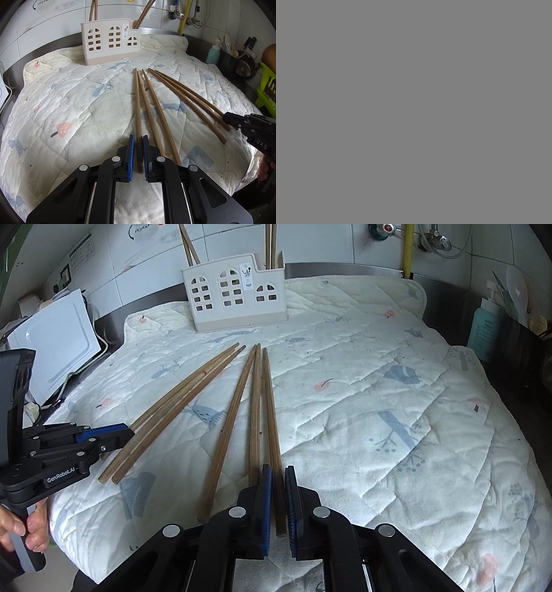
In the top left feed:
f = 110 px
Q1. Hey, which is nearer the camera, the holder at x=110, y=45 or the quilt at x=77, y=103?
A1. Going with the quilt.

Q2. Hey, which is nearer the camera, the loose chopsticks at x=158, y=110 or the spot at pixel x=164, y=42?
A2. Going with the loose chopsticks at x=158, y=110.

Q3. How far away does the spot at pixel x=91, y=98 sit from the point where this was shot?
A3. Roughly 17.4 cm from the viewpoint.

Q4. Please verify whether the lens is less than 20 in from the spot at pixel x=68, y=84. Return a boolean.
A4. true

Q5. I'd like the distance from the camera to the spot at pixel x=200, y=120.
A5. Close to 15.3 cm.

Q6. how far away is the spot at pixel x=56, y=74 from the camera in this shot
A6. Roughly 24.6 cm.

